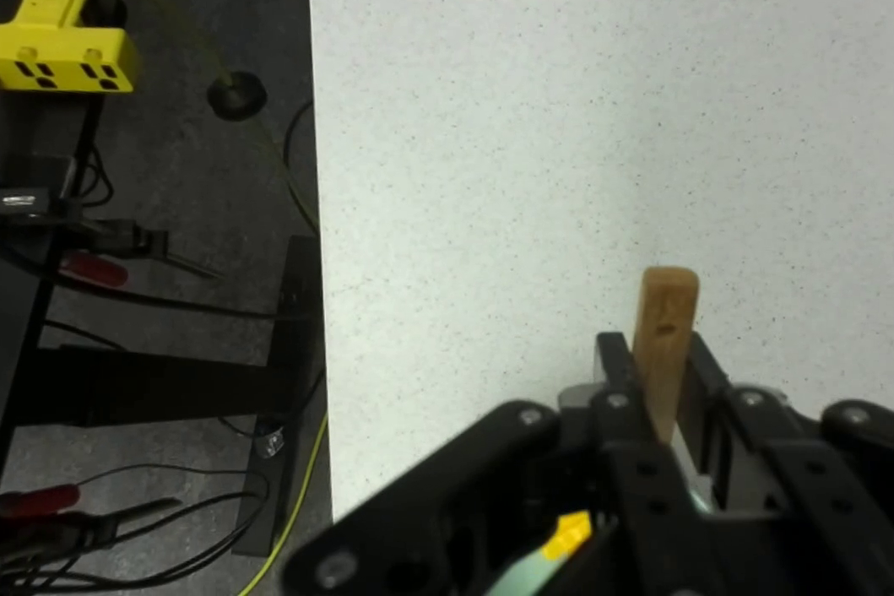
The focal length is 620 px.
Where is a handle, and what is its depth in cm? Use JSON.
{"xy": [666, 313], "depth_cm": 14.4}
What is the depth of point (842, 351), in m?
0.43
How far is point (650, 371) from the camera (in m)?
0.15
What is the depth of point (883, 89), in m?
0.47
